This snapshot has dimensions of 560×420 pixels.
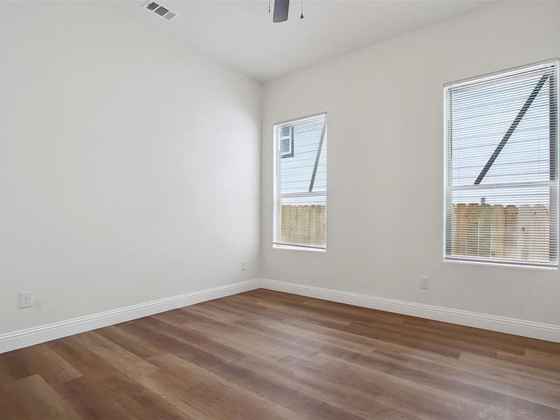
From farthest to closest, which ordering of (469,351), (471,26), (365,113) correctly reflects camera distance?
1. (365,113)
2. (471,26)
3. (469,351)

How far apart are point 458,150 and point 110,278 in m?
3.68

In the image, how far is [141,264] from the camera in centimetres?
340

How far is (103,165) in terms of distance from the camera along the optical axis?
3.09 m

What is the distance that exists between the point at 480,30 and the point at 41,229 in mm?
4337

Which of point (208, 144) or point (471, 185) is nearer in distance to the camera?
point (471, 185)

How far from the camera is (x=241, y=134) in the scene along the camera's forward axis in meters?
4.56

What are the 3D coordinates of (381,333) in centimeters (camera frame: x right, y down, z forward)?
(91, 111, 289)

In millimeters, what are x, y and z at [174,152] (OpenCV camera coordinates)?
(-1206, -662, 3702)

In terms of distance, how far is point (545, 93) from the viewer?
2.81 metres

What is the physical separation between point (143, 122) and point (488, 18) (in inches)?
139

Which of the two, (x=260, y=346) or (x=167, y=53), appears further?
(x=167, y=53)

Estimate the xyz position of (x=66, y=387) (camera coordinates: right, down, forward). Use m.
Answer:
(-1.30, 1.08, 1.97)

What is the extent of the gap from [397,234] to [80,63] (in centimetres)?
354

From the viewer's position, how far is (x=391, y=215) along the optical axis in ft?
11.8

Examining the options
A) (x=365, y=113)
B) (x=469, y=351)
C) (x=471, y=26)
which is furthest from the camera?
(x=365, y=113)

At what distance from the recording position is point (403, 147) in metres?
3.52

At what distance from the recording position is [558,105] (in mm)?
2713

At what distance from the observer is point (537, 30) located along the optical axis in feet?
9.18

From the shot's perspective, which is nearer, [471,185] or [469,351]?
[469,351]

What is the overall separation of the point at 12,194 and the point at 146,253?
127 centimetres

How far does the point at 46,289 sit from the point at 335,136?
11.1 feet

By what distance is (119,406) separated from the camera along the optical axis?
1.78m
